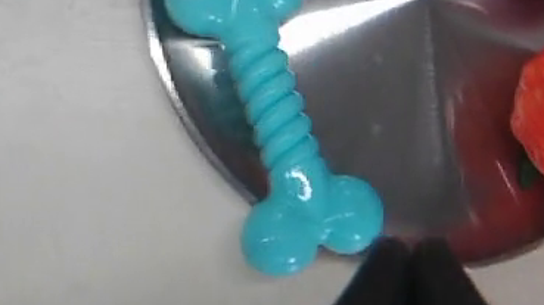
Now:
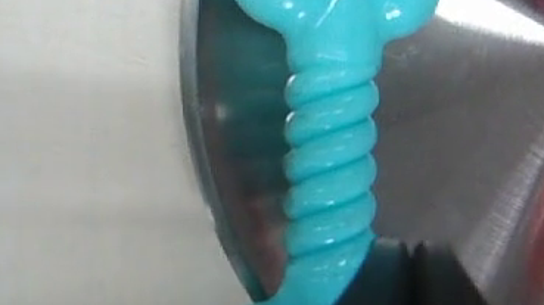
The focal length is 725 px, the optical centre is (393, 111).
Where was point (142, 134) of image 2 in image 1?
[152, 134]
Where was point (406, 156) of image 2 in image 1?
[326, 96]
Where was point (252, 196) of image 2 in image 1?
[234, 149]
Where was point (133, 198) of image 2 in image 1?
[160, 176]
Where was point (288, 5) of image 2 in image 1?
[210, 17]
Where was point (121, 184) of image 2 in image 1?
[150, 170]
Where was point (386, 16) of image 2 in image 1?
[275, 6]
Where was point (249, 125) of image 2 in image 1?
[216, 106]
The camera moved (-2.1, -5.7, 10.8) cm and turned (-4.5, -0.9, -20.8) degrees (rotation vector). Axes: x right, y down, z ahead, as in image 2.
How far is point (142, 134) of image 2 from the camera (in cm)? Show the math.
Match in image 1: (152, 134)
Lens distortion: small
With the camera's turn undone = (152, 134) rotated by (4.5, 0.9, 20.8) degrees = (181, -7)
Disparity in y = -7 - 134 = -141 px
Pixels from centre = -7 - 111 = -118 px
Depth = (focal length * move down - pixels from centre * move ahead) / disparity = (725 * (-5.7) - (-118) * 10.8) / (-141) = (-4132.5 - (-1274.4)) / (-141) = -2858.1 / (-141) = 20.3 cm
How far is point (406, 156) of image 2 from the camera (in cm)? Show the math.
Match in image 1: (326, 96)
Lens distortion: small
With the camera's turn undone = (326, 96) rotated by (4.5, 0.9, 20.8) degrees = (357, 19)
Disparity in y = 19 - 156 = -137 px
Pixels from centre = 19 - 111 = -92 px
Depth = (focal length * move down - pixels from centre * move ahead) / disparity = (725 * (-5.7) - (-92) * 10.8) / (-137) = (-4132.5 - (-993.6)) / (-137) = -3138.9 / (-137) = 22.9 cm
